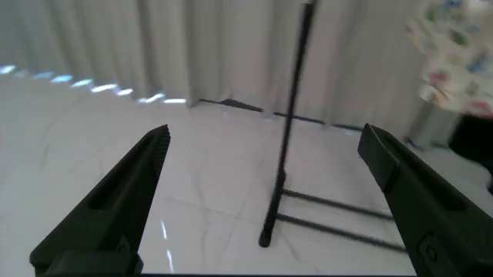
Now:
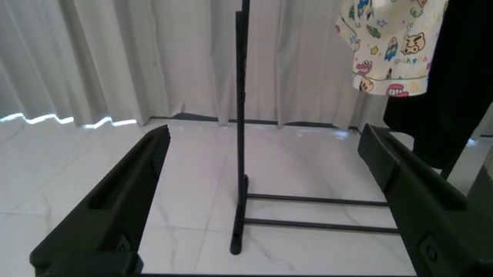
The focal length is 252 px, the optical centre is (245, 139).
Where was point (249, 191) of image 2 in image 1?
[285, 188]
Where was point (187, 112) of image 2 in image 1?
[235, 99]
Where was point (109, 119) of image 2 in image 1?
[162, 96]
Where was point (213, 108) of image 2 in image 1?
[261, 98]
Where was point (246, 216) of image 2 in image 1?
[279, 212]
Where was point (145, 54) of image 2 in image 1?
[203, 37]
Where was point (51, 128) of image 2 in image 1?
[111, 98]
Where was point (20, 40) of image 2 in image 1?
[96, 14]
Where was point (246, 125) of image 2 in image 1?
[292, 120]
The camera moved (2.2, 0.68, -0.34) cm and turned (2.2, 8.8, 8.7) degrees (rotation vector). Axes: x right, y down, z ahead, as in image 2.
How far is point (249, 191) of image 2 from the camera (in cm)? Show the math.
Same point in image 1: (285, 188)
Lens distortion: small
With the camera's turn undone = (285, 188) rotated by (-2.2, -8.8, -8.7) degrees = (254, 194)
Shift in x = 254 - 249 = 5 px, too small to triangulate
Depth ≈ 113.7 cm
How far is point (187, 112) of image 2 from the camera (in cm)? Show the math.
Same point in image 1: (235, 99)
Lens distortion: small
With the camera's turn undone = (235, 99) rotated by (-2.2, -8.8, -8.7) degrees = (191, 113)
Shift in x = 191 - 187 = 4 px, too small to triangulate
Depth ≈ 171.0 cm
